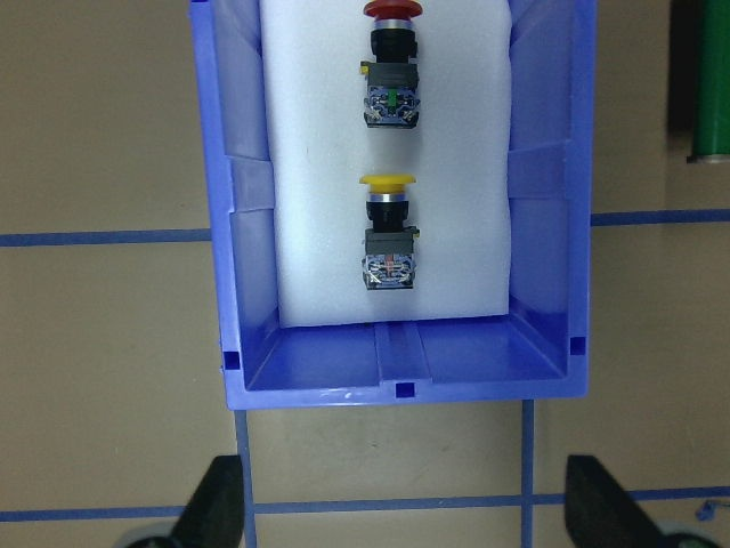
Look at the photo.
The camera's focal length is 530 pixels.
* **the yellow button @ (x=388, y=233) depth from viewpoint (m):** 0.358
* **measured distance the red button @ (x=390, y=70) to the yellow button @ (x=388, y=233) (m):** 0.105
* **the red button @ (x=390, y=70) distance from viewpoint (m):** 0.340
* **depth to the spot at pixel (x=319, y=206) (m):** 0.386
* **viewer distance to the spot at pixel (x=161, y=177) (m):** 0.412
* **viewer distance to the spot at pixel (x=300, y=110) (m):** 0.375
* **the spot at pixel (x=697, y=176) distance from lens (m):** 0.411
* **foreground pick, the spot at pixel (x=513, y=192) vs the spot at pixel (x=15, y=470):** spot at pixel (x=513, y=192)
